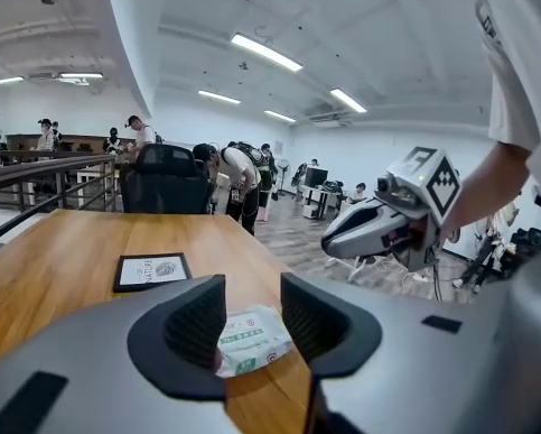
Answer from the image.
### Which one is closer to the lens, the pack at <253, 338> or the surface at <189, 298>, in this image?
The surface at <189, 298>.

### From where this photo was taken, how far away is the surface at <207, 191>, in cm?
104.0 centimeters.

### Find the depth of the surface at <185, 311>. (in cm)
7.2 centimeters.

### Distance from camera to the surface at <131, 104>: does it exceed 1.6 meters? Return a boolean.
True

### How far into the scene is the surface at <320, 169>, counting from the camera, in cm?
414.1 centimeters.

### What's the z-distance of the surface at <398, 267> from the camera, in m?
2.347 meters.

